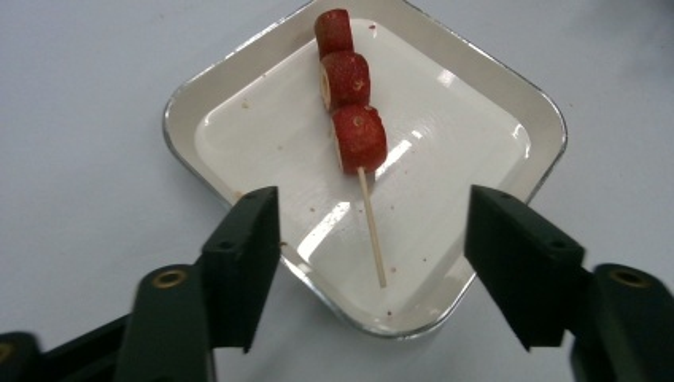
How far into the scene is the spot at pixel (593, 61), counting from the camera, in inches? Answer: 8.5 inches
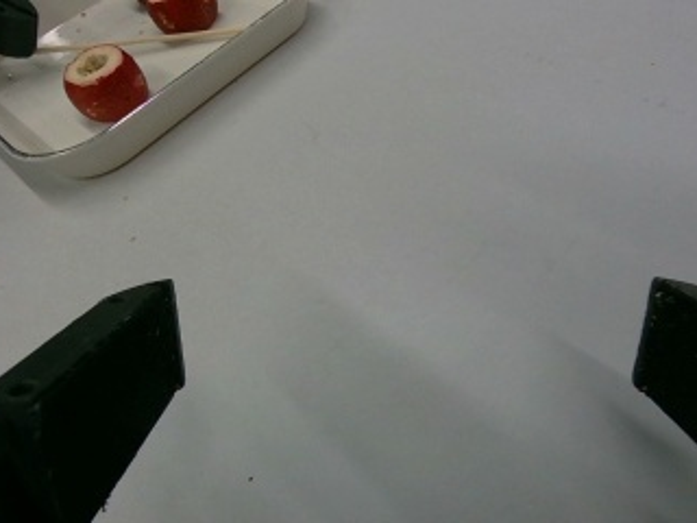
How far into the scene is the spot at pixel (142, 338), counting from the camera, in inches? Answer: 3.0 inches
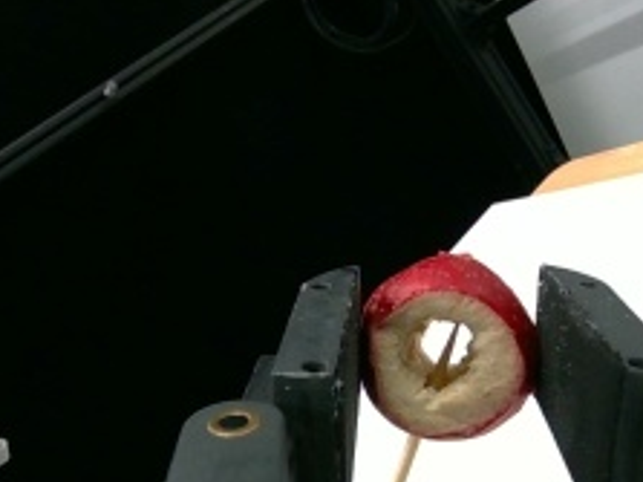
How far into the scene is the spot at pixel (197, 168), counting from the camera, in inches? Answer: 52.0 inches
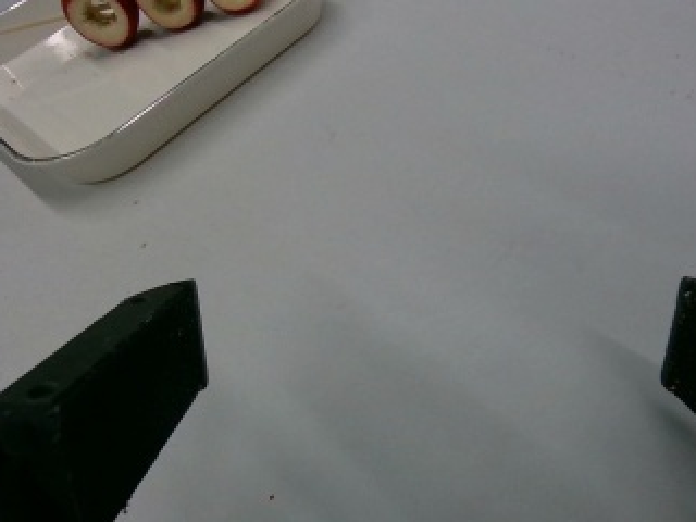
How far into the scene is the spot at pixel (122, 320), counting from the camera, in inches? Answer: 2.9 inches
